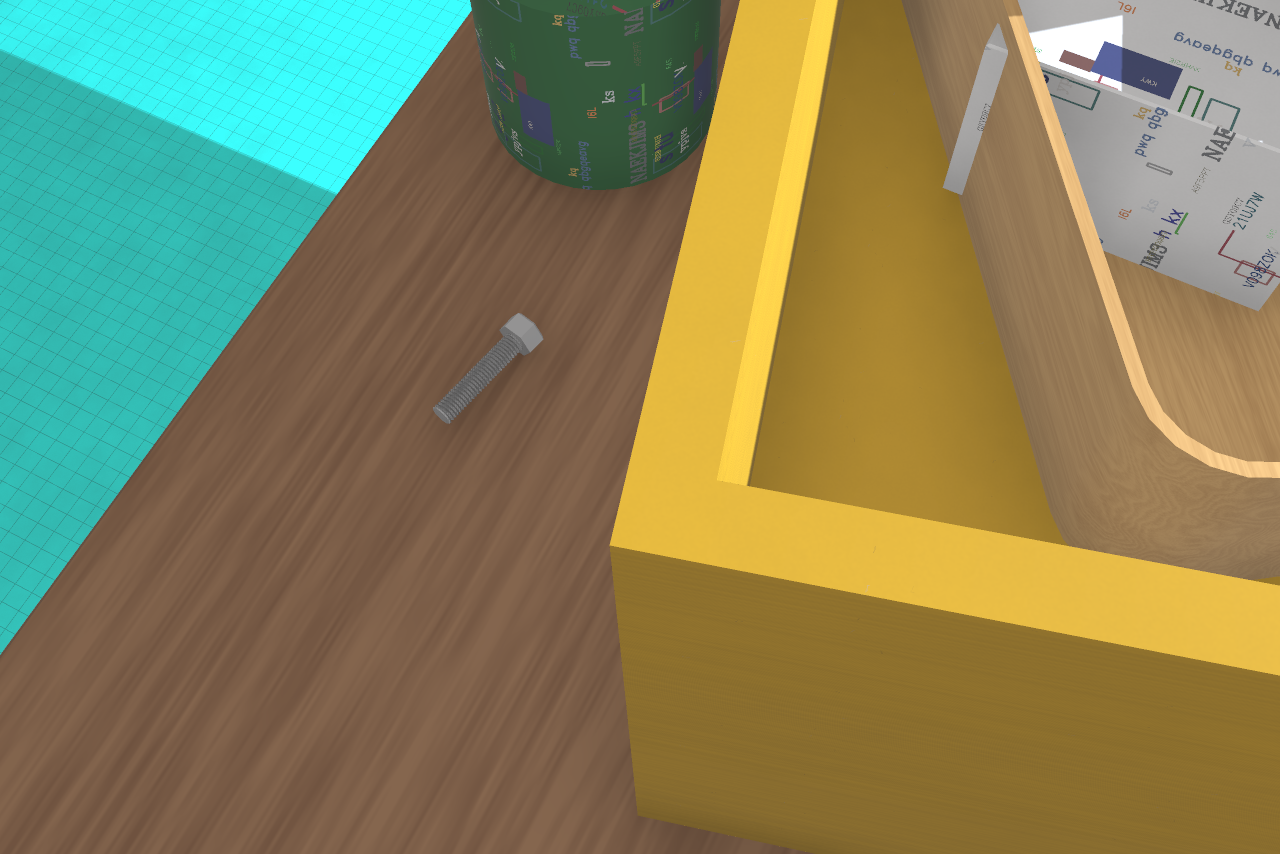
Guess how far the bolt at (488, 367) is from the lens.

~0.463 m

Length of the straight line joining the spot at (1123, 597) and the spot at (1090, 117)?

~0.270 m

If you stretched a string from the bolt at (488, 367) straight to the spot at (884, 271), how long would it be?

~0.144 m

Depth of the spot at (251, 11) from the viewer?

~1.434 m

Could you estimate how far the spot at (1090, 117) is from the camera?

~0.432 m

